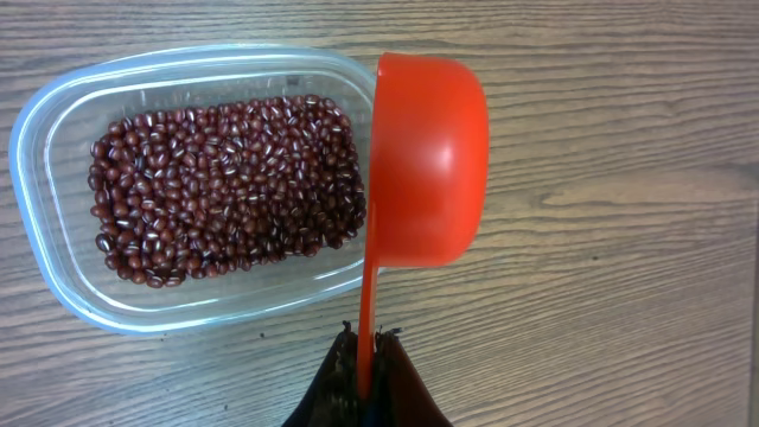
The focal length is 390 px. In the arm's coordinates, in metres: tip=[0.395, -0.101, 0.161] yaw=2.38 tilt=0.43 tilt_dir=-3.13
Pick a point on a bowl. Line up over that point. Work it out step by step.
Bowl: at (204, 76)
Spot straight below the gripper: (305, 242)
Offset right in the picture ≈ -0.046 m
Offset up in the picture ≈ 0.082 m
Picture right, in the arm's axes = (cos(yaw), sin(yaw)) = (cos(2.38), sin(2.38)) = (-0.724, 0.690)
Picture up, in the arm's axes = (-sin(yaw), cos(yaw)) = (-0.690, -0.724)
Move = offset right · picture right + offset up · picture up = -0.046 · (-0.724, 0.690) + 0.082 · (-0.690, -0.724) = (-0.023, -0.091) m
Goal = tip + move = (0.395, -0.101) + (-0.023, -0.091) = (0.372, -0.192) m
Distance to move = √((-0.023)² + (-0.091)²) = 0.094 m
Lined up before moving (within 0.02 m)? 0.094 ≥ 0.02, so no
